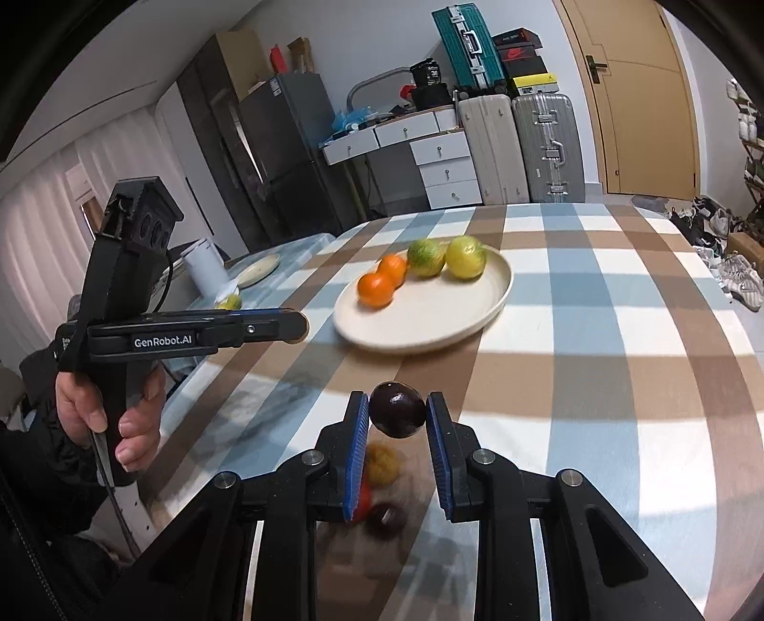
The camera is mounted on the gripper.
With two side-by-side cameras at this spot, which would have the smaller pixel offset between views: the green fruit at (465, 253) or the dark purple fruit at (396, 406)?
the green fruit
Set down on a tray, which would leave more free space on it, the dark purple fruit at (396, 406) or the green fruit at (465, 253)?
the dark purple fruit
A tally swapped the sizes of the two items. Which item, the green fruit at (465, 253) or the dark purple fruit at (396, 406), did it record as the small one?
the green fruit
